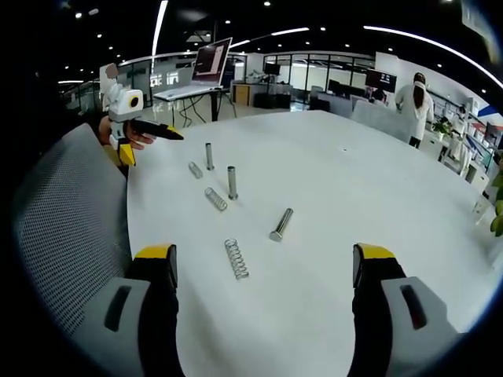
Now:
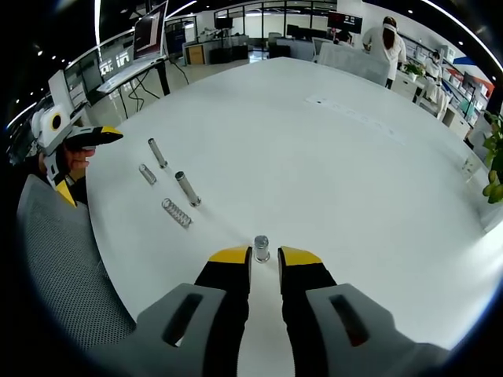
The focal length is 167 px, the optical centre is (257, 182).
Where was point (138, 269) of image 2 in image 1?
[165, 230]
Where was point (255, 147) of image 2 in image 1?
[288, 173]
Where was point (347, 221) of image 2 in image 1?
[354, 235]
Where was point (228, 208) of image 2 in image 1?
[259, 206]
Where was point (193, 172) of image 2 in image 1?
[235, 178]
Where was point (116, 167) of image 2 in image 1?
[165, 159]
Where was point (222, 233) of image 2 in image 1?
[250, 220]
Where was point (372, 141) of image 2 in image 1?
[387, 186]
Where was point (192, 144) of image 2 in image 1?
[237, 160]
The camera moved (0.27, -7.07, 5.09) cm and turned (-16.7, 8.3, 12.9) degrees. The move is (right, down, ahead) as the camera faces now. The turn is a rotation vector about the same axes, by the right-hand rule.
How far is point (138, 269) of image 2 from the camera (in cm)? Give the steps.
In image 1: (165, 230)
Lens distortion: too large to triangulate
Depth by eye ≈ 14.8 cm
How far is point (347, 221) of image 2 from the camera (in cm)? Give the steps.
In image 1: (354, 235)
Lens distortion: too large to triangulate
Depth by eye ≈ 19.5 cm
